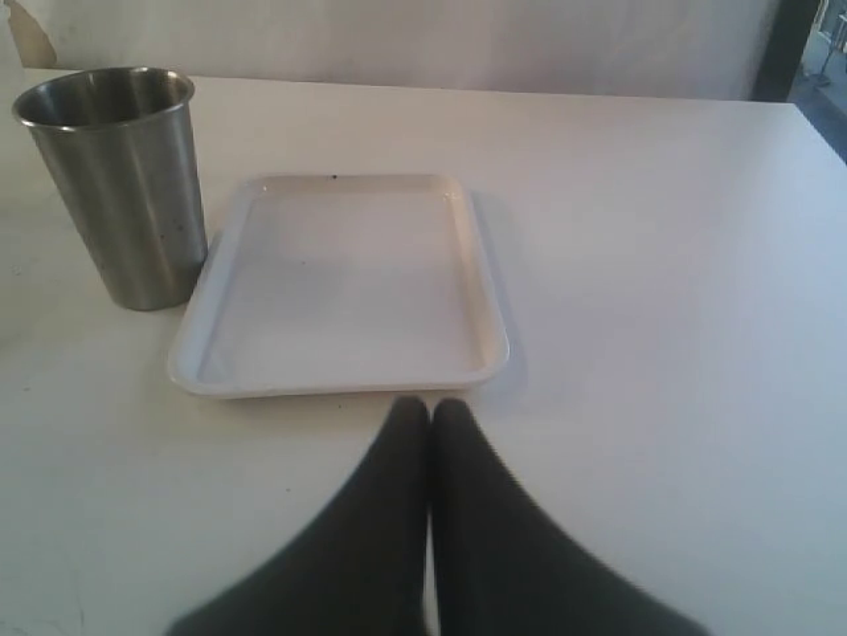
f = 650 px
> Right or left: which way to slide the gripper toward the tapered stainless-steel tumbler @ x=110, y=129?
Left.
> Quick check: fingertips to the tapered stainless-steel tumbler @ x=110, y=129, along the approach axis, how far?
220 mm.
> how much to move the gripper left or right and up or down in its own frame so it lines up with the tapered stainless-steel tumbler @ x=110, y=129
147 mm left / 36 mm up.
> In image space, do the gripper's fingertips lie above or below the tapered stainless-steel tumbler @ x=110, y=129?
Below.
